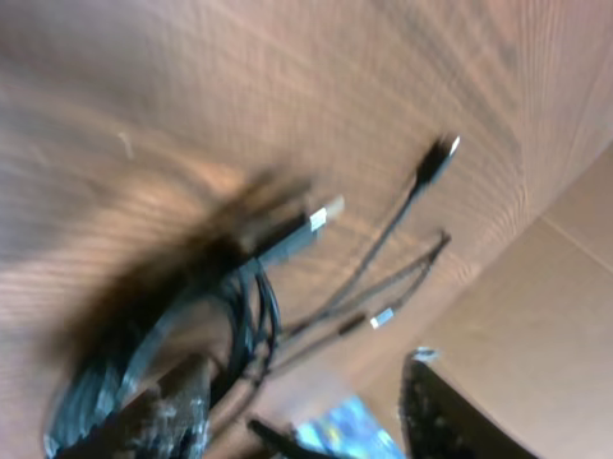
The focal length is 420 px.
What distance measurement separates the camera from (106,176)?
0.107 metres

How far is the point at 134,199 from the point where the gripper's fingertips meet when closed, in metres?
0.069

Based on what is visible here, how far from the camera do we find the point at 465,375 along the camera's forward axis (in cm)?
90.4

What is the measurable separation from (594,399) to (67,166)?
3.242 feet

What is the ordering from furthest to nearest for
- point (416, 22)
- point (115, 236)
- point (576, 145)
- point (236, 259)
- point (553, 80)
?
1. point (576, 145)
2. point (553, 80)
3. point (236, 259)
4. point (416, 22)
5. point (115, 236)

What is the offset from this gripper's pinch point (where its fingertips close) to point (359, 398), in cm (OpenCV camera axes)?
(13.3, 39.0, 93.9)

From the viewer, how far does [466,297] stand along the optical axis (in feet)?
3.005

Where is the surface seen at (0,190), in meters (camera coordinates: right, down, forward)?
(-0.068, -0.009, 0.092)

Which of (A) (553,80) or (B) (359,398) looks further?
(B) (359,398)

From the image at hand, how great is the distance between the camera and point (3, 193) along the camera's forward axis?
3.65 inches

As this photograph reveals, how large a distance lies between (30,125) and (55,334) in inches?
3.19

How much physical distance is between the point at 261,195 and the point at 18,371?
4.00 inches

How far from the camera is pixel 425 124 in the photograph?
0.208 meters

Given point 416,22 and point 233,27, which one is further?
point 416,22

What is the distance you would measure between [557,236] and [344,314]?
678 millimetres

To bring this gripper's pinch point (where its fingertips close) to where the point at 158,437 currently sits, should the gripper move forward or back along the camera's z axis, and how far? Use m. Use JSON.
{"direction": "back", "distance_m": 0.027}

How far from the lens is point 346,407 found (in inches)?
41.30

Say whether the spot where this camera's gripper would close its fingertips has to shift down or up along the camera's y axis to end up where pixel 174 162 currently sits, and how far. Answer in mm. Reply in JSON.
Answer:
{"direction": "up", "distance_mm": 53}

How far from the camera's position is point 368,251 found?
0.291m

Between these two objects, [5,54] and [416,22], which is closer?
[5,54]

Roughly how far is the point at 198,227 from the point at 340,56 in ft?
0.246

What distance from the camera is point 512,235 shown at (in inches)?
31.31

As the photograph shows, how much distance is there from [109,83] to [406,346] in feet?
3.125

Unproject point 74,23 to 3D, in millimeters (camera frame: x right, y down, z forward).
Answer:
(-44, -39, 79)

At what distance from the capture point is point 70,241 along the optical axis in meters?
0.115

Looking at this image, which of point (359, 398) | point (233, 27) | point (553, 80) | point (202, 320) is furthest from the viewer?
point (359, 398)

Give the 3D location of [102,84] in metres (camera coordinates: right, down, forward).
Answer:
(-0.044, -0.031, 0.090)
